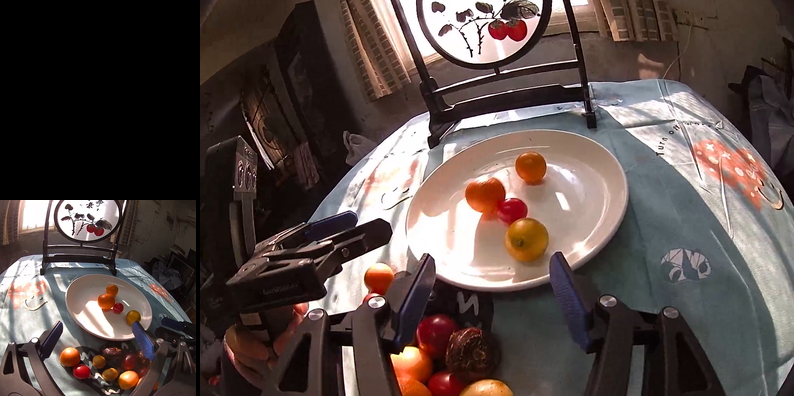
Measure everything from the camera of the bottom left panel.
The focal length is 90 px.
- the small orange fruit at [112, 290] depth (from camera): 28.6 cm
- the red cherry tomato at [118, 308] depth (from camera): 23.9 cm
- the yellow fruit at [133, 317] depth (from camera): 21.7 cm
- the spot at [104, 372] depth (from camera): 12.7 cm
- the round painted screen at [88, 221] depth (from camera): 30.0 cm
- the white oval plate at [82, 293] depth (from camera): 28.4 cm
